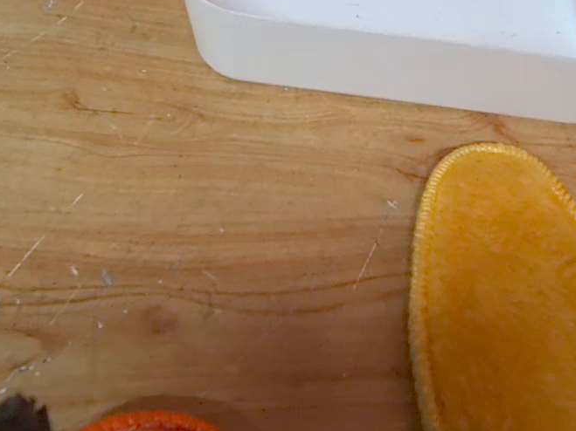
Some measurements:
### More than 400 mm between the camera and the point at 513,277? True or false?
false

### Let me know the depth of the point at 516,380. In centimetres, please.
approximately 17.7 cm

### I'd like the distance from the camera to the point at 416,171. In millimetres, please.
approximately 215 mm

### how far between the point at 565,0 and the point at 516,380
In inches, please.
approximately 7.3 in

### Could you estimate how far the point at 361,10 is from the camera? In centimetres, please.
approximately 25.2 cm

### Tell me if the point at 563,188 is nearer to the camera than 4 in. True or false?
false

